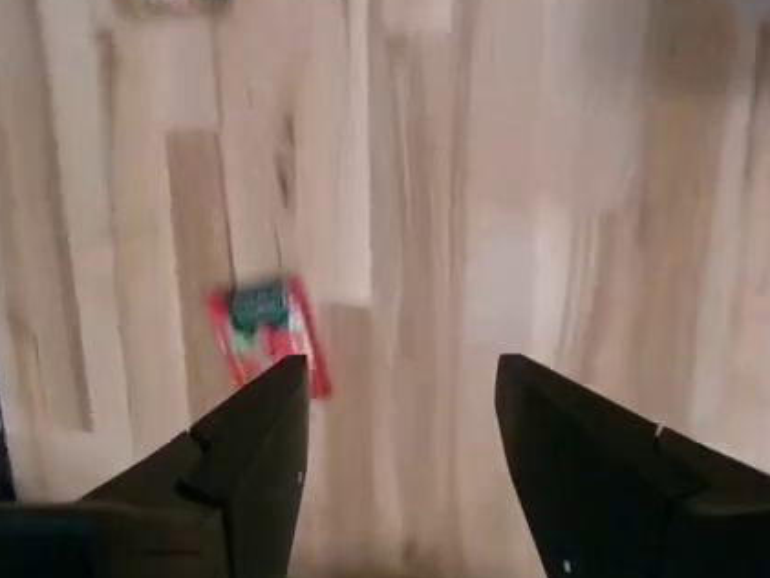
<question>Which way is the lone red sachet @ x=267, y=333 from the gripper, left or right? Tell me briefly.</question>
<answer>Left, as far as I can tell.</answer>
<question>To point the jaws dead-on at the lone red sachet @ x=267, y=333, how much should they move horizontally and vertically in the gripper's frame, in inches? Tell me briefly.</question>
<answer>Move 2.6 inches to the left and 4.1 inches down.</answer>
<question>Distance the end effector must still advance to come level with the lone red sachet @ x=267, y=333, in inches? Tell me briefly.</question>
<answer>Around 9.0 inches to go.</answer>
